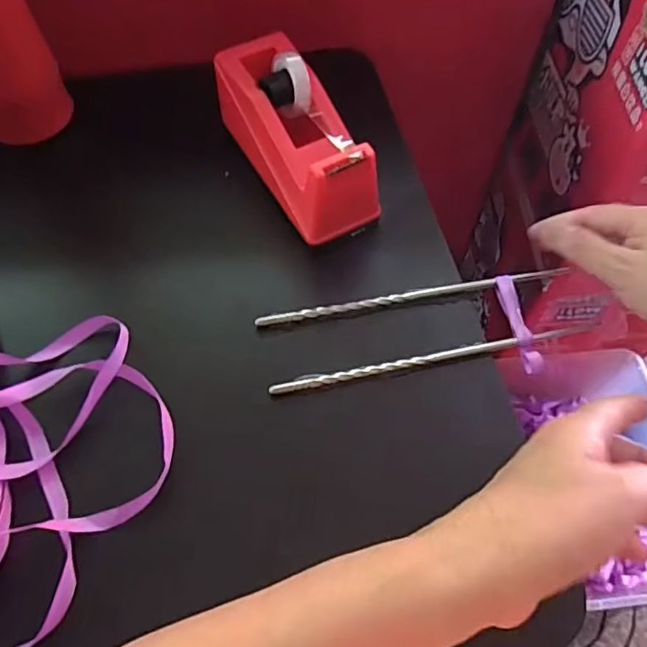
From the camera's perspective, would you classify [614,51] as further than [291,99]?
Yes

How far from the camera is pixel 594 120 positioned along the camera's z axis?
50.7 cm

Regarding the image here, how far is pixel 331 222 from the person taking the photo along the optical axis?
400 millimetres

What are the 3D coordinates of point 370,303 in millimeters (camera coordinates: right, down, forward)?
(32, -14, 395)

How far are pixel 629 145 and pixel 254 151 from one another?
290mm

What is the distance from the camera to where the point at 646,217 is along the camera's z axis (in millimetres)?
349

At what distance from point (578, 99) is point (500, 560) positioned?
18.55 inches

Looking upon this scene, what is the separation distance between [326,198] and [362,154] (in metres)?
0.04

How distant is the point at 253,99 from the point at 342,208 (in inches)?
3.91

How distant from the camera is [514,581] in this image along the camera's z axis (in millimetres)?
214

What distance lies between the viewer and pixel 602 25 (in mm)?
496

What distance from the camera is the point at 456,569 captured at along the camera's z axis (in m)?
0.21

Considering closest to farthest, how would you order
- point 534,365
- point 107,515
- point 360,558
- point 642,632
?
point 360,558 → point 107,515 → point 534,365 → point 642,632

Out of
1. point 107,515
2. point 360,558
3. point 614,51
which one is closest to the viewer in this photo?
point 360,558

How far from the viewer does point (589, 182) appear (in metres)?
0.52

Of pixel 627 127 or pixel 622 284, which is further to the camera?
pixel 627 127

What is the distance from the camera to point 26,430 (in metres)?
0.34

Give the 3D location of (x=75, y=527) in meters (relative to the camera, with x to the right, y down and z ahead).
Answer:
(-0.135, 0.111, 0.317)

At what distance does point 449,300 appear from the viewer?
15.74 inches

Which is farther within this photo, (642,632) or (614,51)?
(642,632)

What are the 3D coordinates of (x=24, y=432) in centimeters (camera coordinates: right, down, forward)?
(-17.5, 6.4, 34.0)

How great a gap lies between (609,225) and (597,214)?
0.01 m

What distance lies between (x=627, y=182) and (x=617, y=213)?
13.2cm
